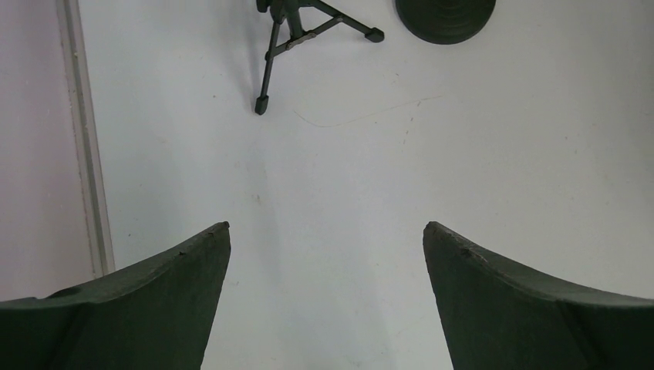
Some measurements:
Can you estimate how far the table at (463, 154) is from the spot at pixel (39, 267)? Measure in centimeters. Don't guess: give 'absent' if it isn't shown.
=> 46.5 centimeters.
